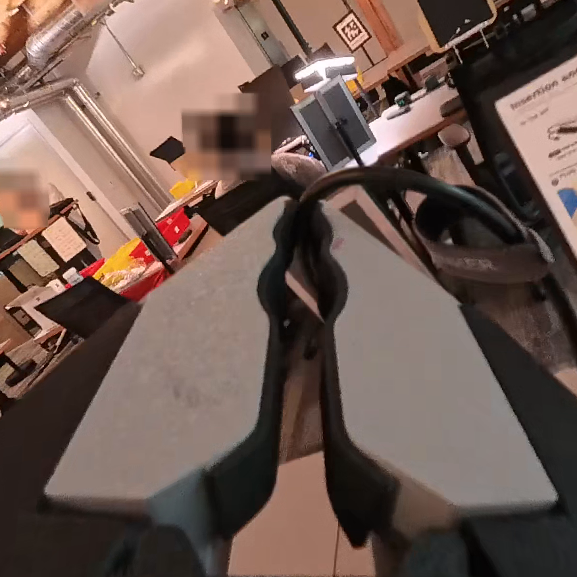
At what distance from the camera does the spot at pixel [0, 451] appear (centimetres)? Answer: 7.3 cm.
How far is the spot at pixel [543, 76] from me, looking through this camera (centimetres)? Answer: 49.3 cm.
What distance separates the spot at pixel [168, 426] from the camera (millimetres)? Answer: 75 mm.
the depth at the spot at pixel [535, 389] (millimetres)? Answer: 79 mm.
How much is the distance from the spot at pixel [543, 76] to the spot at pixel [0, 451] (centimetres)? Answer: 55.7 cm.
